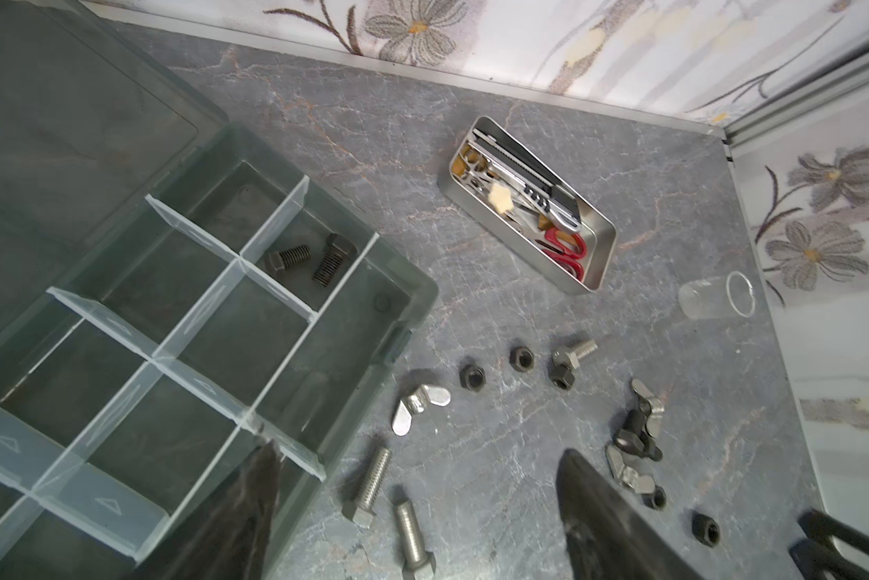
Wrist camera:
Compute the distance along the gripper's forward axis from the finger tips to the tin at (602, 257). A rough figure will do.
The remaining forward travel before the fingers are even with the tin at (602, 257) is 29 cm.

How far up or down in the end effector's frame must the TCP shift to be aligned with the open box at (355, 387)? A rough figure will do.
In the gripper frame, the vertical correction needed to align with the open box at (355, 387) is 13 cm down.

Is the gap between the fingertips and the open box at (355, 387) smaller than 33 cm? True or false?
True.

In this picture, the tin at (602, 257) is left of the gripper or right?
With the gripper as reference, the tin at (602, 257) sits to the right.

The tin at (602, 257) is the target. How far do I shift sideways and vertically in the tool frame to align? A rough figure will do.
The alignment correction needed for the tin at (602, 257) in the gripper frame is 21 cm right and 8 cm down.

